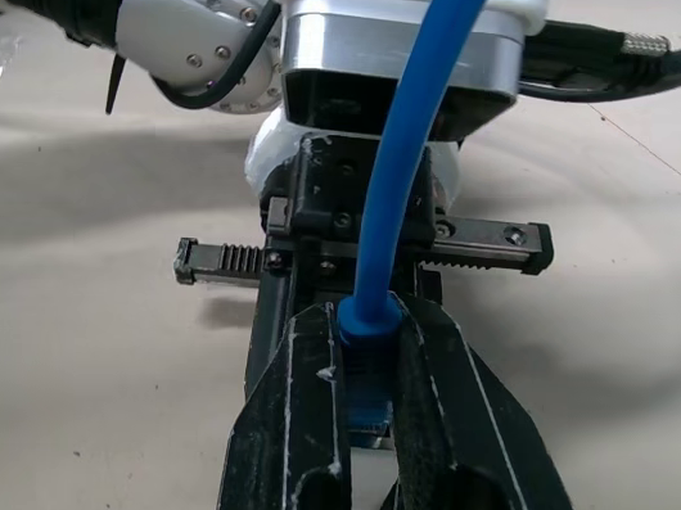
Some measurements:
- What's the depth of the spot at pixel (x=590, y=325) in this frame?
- around 17.3 centimetres
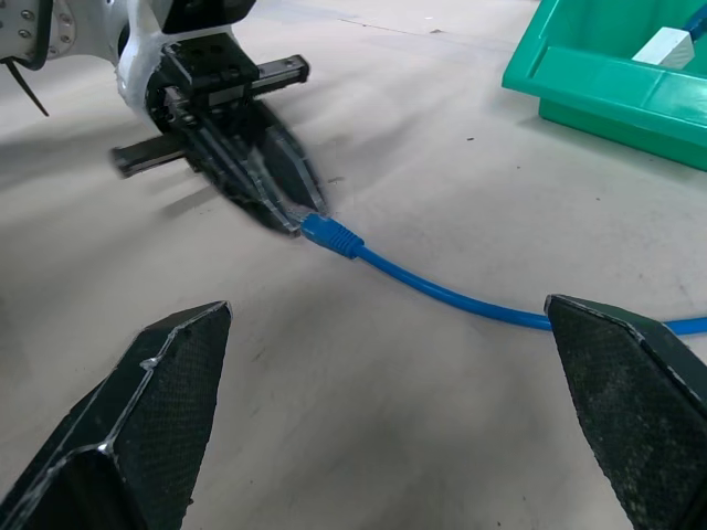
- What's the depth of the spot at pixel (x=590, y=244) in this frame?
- around 16.3 centimetres
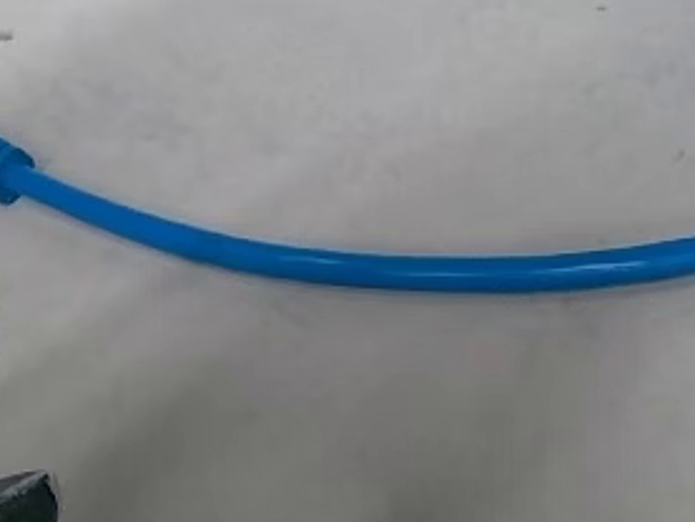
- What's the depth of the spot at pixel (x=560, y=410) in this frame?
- around 11.8 centimetres
